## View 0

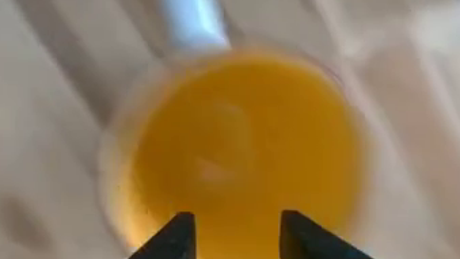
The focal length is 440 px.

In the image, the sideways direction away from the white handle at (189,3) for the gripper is right.
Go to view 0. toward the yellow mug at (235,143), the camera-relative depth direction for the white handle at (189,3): closer
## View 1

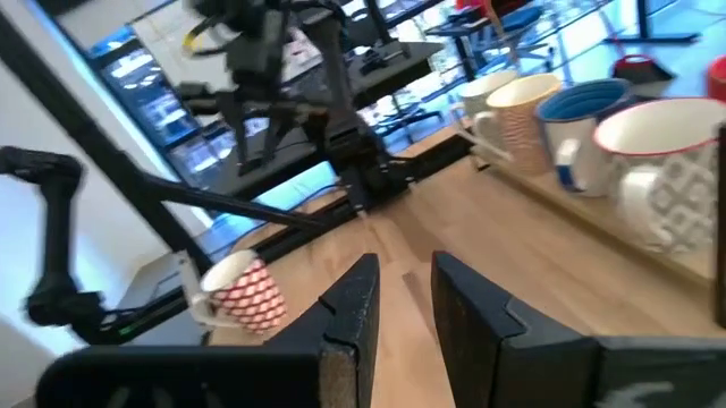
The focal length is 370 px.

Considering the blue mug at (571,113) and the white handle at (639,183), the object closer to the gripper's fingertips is the white handle.
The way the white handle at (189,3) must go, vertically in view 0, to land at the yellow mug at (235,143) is down.
